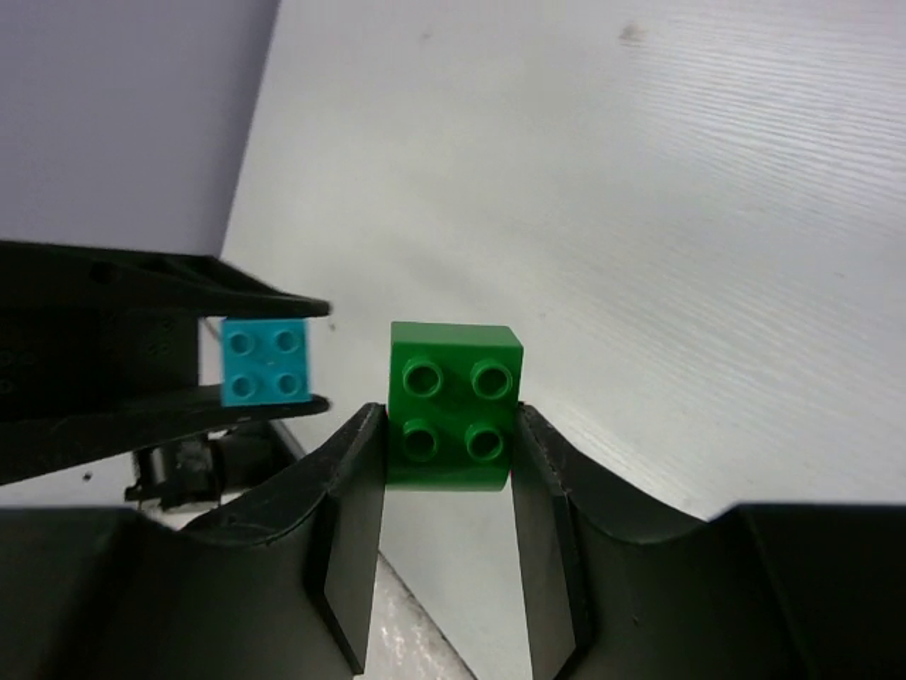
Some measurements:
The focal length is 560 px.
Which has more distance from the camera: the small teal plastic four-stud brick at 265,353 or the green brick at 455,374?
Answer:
The small teal plastic four-stud brick.
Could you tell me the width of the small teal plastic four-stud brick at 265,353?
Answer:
3.0 cm.
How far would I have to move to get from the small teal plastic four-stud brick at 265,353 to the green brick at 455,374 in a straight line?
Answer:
10.6 cm.
